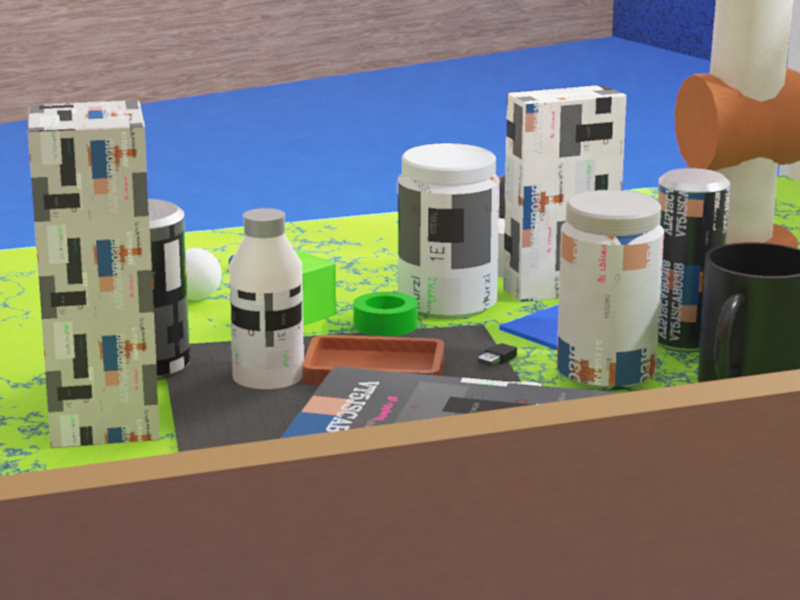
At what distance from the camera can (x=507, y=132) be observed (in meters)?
1.44

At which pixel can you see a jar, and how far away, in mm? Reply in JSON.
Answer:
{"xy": [448, 230], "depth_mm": 1387}

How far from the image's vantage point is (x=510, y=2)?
5417mm

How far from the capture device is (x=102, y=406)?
3.867 feet

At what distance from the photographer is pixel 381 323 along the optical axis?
1.37m

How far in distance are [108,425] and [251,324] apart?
134 millimetres

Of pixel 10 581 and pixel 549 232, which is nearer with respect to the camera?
pixel 10 581

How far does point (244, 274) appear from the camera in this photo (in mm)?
1248

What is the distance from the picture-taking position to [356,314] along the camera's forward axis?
138.2cm

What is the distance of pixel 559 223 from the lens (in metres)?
1.44

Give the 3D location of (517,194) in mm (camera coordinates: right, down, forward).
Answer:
(96, -86, 1434)

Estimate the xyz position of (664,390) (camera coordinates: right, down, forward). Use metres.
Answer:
(0.107, 0.037, 0.711)

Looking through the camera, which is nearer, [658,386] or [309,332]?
[658,386]

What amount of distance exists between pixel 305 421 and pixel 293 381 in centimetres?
10.7

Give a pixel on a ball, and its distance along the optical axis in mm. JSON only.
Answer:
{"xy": [201, 274], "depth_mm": 1436}

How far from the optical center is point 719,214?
1313 mm

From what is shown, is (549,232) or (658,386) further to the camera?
(549,232)

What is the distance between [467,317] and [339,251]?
0.665ft

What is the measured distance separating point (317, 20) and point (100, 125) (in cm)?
398.3
